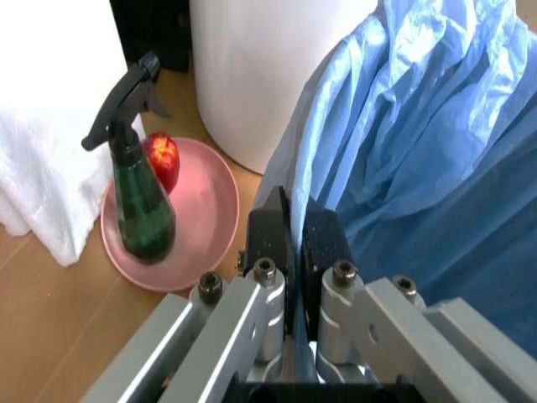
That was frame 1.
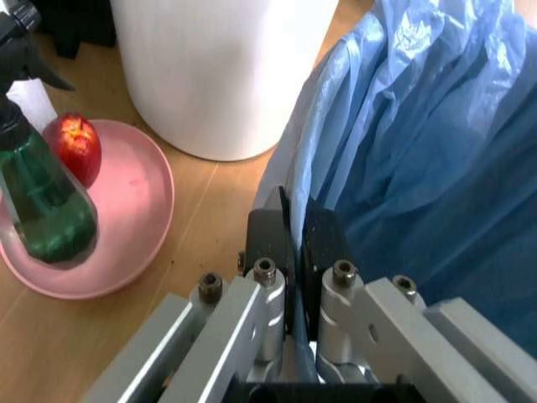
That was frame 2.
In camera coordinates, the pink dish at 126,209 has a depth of 15.1in.
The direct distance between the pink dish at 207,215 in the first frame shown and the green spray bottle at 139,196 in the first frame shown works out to 5.2in.
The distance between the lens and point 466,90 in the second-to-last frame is 6.6in.
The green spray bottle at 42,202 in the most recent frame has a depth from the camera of 10.7in.
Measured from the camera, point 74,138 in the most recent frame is 13.1in away.
